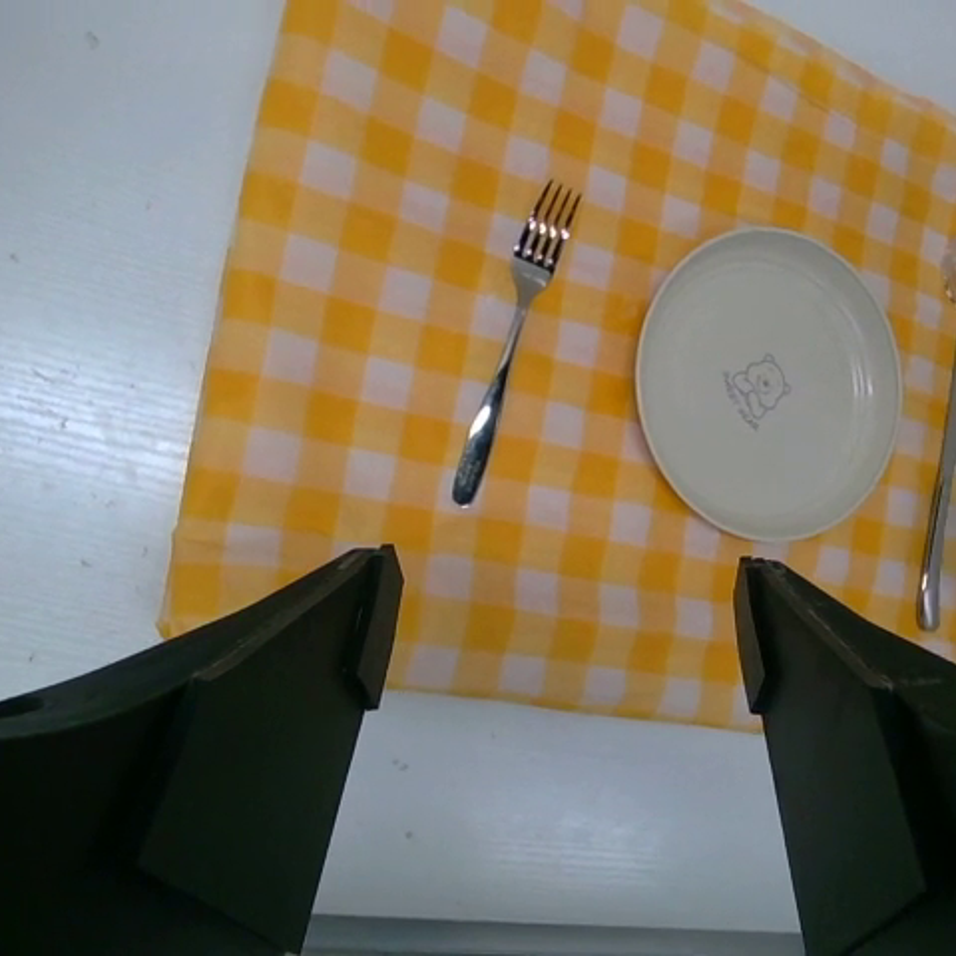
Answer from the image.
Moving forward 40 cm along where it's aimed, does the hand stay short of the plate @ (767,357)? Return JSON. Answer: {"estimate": false}
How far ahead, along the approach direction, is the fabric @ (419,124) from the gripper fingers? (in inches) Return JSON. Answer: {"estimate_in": 13.5}
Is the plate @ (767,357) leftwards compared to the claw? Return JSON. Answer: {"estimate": false}
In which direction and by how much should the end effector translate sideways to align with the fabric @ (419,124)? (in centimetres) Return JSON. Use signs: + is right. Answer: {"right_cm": -9.3}
